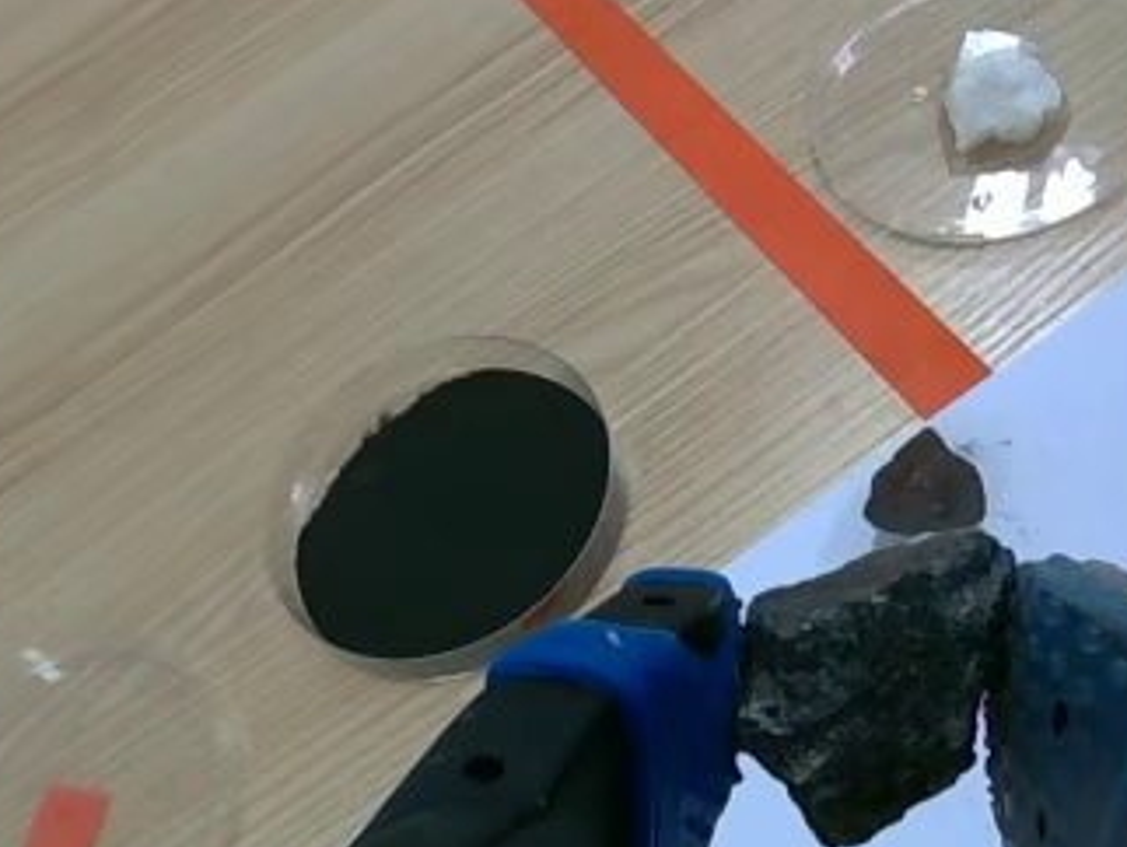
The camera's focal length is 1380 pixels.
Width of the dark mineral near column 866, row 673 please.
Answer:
2.7 cm
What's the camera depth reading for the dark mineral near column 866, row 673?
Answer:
13.1 cm
